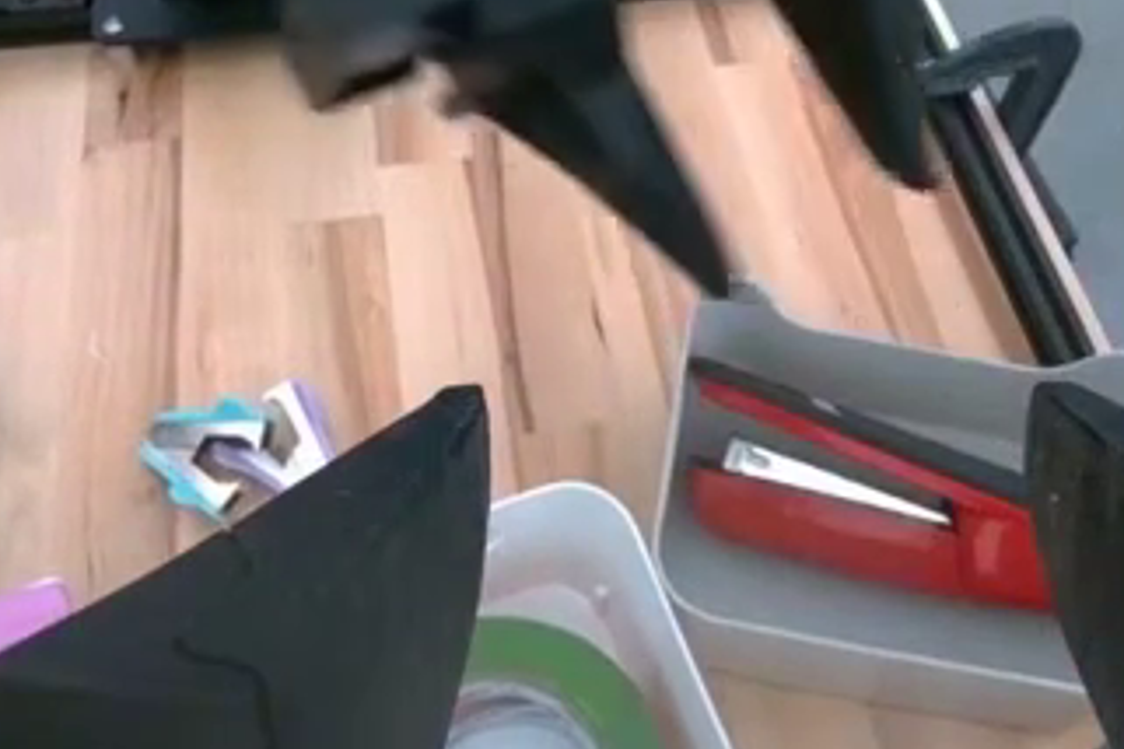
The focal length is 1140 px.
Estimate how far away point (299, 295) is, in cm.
51.5
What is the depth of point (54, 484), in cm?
45.2
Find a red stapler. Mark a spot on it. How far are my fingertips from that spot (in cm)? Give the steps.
Where the fingertips would meet: pixel (774, 430), depth ≈ 10.9 cm
Red stapler: pixel (849, 495), depth ≈ 44.4 cm
Forward = object depth - fingertip depth = 44.4 - 10.9 = 33.5 cm
Right of the fingertips ≈ 6.2 cm
Down from the fingertips ≈ 8.3 cm
Total distance = √(forward² + right² + down²) = √(33.5² + 6.2² + 8.3²) = 35.1 cm
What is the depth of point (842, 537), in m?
0.442
